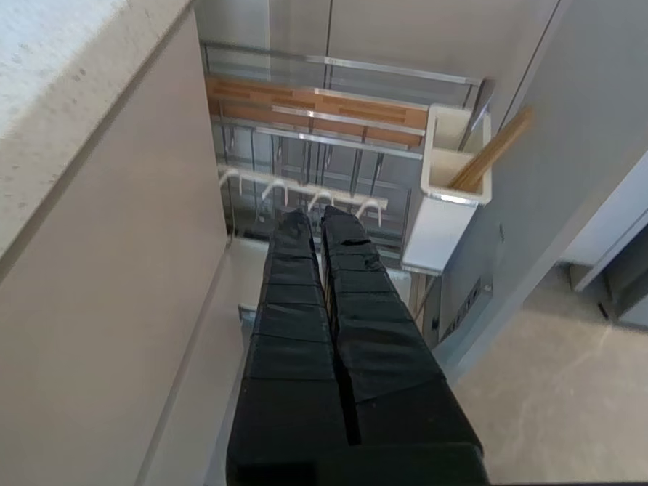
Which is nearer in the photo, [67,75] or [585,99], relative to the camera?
[67,75]

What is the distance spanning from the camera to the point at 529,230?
0.59 meters

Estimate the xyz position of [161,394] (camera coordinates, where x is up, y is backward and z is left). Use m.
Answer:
(-0.151, -0.451, 0.161)

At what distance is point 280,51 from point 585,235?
28.33 inches

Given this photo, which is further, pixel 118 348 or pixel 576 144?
pixel 576 144

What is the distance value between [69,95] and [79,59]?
0.063 ft

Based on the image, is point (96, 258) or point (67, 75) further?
point (96, 258)

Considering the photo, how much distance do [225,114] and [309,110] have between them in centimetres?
11.8

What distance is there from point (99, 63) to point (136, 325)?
21.2 centimetres

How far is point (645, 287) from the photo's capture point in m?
1.01

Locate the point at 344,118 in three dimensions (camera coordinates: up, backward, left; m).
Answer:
(0.162, -0.620, -0.024)

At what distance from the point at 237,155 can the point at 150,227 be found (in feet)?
1.12

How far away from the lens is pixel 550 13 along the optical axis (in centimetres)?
70.0

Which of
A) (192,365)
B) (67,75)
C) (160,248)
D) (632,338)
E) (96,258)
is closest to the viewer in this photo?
(67,75)

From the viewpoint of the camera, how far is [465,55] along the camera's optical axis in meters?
0.76

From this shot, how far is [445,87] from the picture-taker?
812mm

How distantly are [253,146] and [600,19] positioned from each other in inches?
16.80

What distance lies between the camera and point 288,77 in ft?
2.53

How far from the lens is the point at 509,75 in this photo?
0.78 metres

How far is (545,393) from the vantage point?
3.287 feet

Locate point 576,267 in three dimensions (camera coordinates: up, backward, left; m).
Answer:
(-0.057, -1.142, -0.570)

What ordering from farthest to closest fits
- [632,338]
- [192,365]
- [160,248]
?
1. [632,338]
2. [192,365]
3. [160,248]

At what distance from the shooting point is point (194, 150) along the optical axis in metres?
0.44
